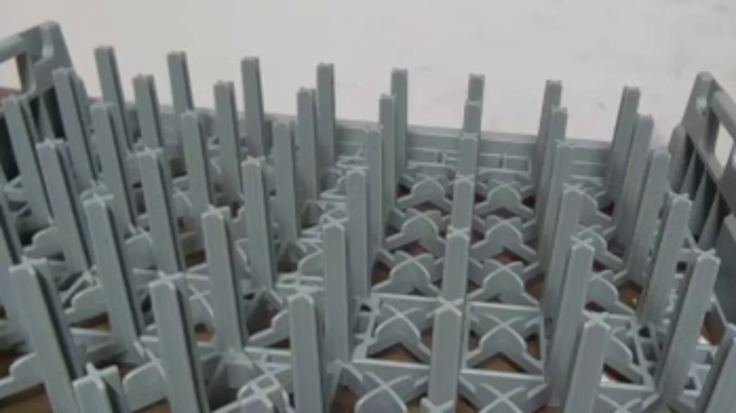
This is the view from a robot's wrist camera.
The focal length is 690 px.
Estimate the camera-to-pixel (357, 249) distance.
0.362 m

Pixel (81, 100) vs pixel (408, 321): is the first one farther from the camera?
yes

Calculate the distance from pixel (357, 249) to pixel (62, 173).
0.170 m

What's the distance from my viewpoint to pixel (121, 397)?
0.222 m

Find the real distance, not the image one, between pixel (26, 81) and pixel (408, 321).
0.341 m

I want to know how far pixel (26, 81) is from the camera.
0.515 m

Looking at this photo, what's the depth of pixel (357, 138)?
0.550 m

